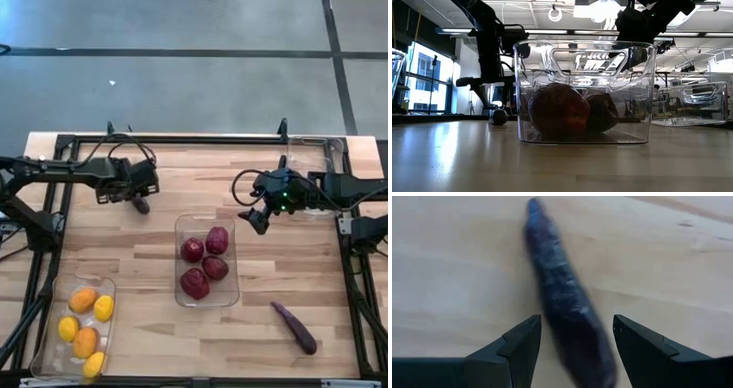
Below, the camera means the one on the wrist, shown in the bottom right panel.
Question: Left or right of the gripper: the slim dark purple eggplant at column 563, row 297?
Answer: left

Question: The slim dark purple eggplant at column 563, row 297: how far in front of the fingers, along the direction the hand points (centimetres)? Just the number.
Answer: 2.0

